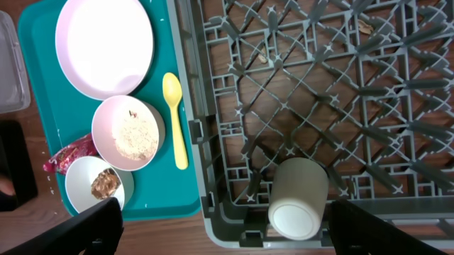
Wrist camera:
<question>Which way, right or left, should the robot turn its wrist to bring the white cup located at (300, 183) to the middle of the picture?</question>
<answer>right</answer>
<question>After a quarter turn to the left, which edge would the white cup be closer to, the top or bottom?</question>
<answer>top</answer>
